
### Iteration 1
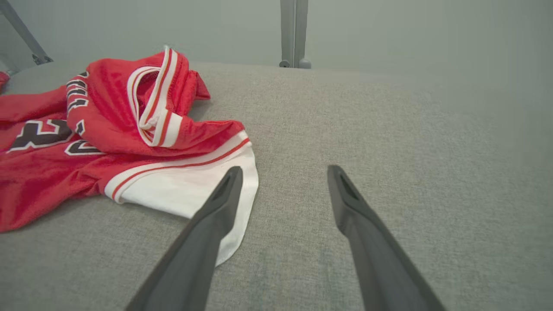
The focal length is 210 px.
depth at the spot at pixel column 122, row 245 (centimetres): 17.2
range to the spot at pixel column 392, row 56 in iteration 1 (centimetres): 61.7
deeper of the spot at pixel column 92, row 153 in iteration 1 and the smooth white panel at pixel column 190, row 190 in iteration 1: spot at pixel column 92, row 153 in iteration 1

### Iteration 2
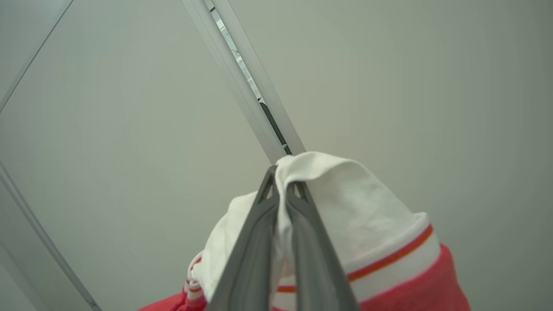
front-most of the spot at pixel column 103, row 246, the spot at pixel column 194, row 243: spot at pixel column 194, row 243
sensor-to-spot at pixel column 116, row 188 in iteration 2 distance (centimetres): 61.5
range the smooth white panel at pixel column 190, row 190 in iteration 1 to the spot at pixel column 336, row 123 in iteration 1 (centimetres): 18.2

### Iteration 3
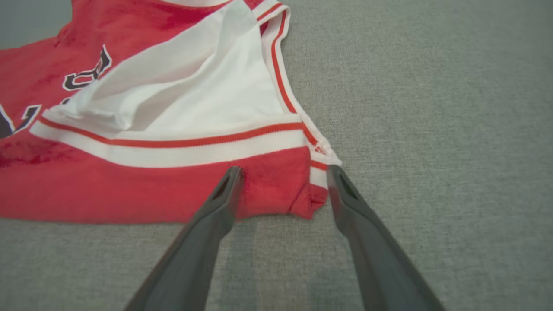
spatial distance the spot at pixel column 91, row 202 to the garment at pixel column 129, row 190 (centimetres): 2.4
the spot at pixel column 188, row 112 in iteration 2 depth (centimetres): 49.3
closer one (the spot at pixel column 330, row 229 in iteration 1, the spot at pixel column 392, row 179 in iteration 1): spot at pixel column 330, row 229 in iteration 1

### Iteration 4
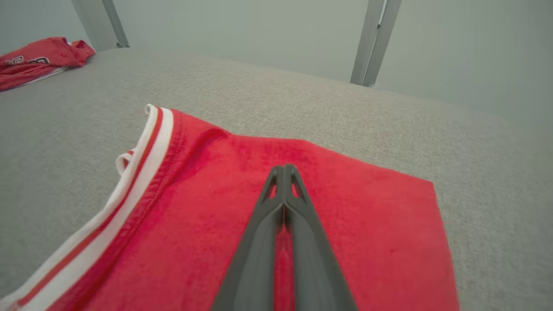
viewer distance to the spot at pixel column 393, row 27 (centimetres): 53.0
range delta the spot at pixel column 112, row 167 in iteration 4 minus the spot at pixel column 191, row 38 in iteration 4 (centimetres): -58.8
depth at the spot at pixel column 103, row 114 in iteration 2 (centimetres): 55.8
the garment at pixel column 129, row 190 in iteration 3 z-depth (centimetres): 11.0
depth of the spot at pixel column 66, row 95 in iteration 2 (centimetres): 57.4
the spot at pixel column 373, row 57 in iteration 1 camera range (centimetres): 63.0
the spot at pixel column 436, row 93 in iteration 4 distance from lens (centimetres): 57.4
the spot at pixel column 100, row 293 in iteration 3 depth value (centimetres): 10.0
